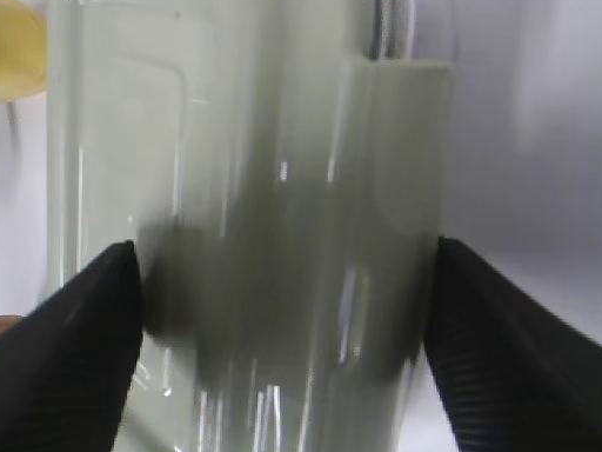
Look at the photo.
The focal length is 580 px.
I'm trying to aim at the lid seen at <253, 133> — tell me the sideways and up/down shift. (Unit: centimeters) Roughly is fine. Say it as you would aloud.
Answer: one centimetre to the left, then four centimetres up
